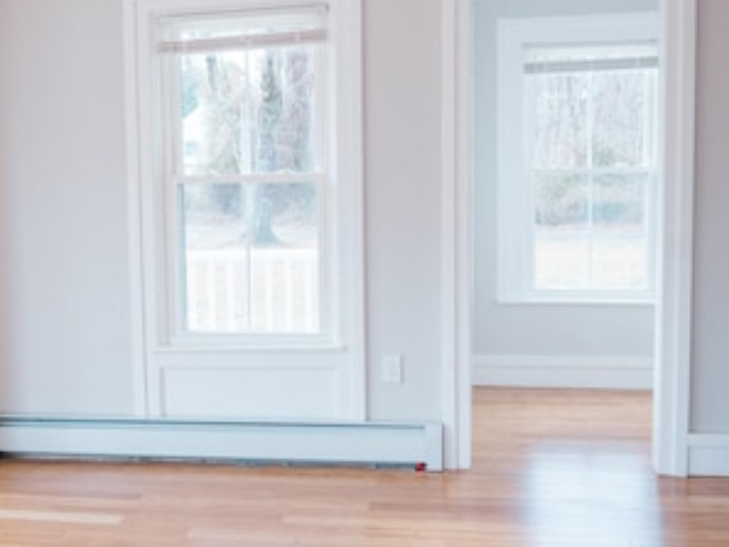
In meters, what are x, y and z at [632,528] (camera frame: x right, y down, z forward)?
(0.98, 0.94, 3.60)

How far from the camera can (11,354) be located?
432 centimetres

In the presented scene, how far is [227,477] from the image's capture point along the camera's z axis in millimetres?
4130

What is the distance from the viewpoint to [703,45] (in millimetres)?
4007

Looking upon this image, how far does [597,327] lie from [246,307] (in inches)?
99.0

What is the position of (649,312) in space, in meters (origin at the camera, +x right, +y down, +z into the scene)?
(1.70, 0.23, 5.85)

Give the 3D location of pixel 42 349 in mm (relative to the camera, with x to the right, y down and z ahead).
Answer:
(-1547, 367, 4313)

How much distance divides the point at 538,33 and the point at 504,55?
0.24 metres

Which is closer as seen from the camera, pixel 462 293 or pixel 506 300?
pixel 462 293

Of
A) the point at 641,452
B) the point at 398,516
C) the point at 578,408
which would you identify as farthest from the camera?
the point at 578,408

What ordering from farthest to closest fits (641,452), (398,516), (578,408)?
(578,408), (641,452), (398,516)

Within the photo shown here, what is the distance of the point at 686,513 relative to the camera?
3.76 metres

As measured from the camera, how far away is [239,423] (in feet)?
14.1

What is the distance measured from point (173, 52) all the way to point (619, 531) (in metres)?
2.74

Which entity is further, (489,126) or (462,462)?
(489,126)

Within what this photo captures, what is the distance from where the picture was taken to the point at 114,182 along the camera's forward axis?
4.20 metres

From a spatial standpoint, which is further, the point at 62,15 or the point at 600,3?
the point at 600,3

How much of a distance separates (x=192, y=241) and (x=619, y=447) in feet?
7.42

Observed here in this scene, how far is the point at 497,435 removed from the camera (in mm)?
4828

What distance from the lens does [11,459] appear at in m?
4.32

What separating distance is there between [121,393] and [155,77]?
4.94 feet

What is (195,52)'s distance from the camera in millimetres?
4173

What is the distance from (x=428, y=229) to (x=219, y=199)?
38.2 inches
